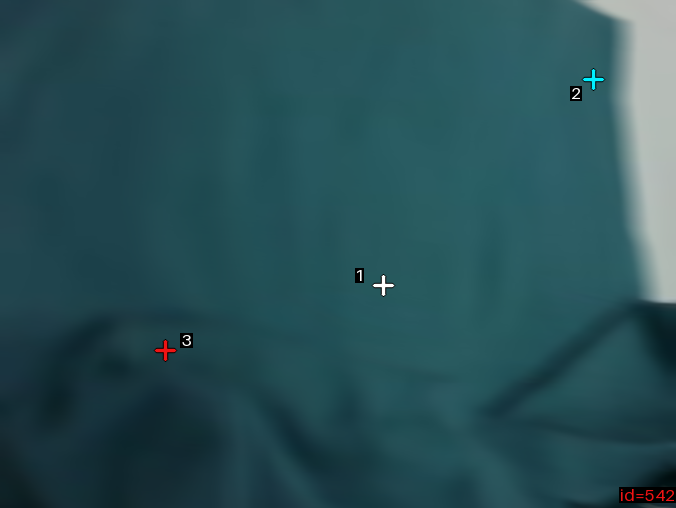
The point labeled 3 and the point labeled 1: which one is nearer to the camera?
The point labeled 3
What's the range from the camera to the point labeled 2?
Roughly 580 mm
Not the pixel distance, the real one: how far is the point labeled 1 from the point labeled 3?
Roughly 122 mm
